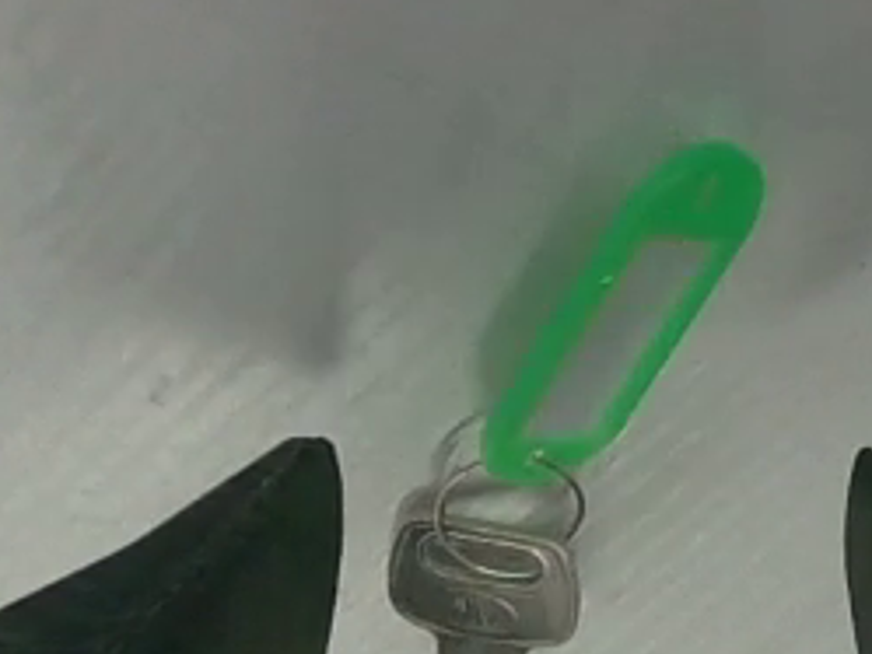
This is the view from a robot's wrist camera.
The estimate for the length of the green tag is 5.0 cm.
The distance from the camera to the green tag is 16.1 cm.
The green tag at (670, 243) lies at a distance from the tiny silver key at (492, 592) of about 5.2 cm.
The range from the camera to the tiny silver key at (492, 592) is 17.7 cm.
